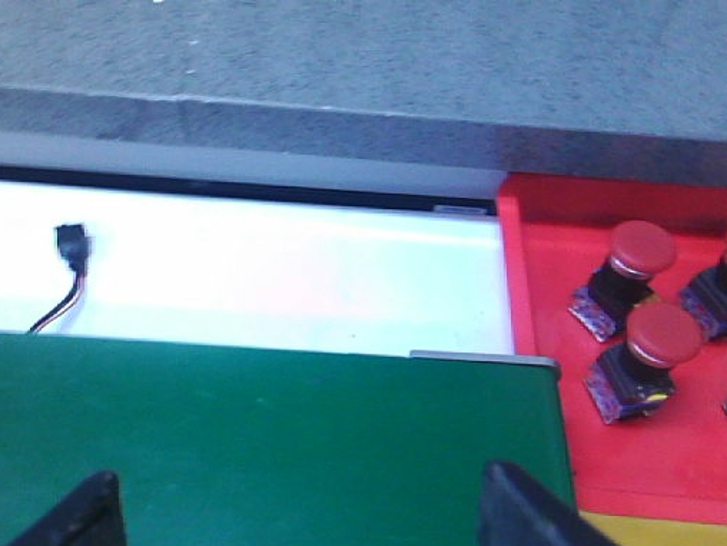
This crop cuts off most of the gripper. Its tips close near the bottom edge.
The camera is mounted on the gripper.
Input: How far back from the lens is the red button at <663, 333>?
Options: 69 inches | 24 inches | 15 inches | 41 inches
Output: 15 inches
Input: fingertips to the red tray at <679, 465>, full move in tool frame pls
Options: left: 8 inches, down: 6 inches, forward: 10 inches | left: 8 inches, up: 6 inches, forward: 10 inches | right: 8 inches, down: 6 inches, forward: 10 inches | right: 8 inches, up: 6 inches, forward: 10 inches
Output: right: 8 inches, down: 6 inches, forward: 10 inches
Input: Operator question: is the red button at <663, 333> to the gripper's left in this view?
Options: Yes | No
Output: No
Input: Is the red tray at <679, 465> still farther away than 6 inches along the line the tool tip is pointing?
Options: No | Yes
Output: Yes
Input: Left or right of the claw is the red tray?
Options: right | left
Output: right
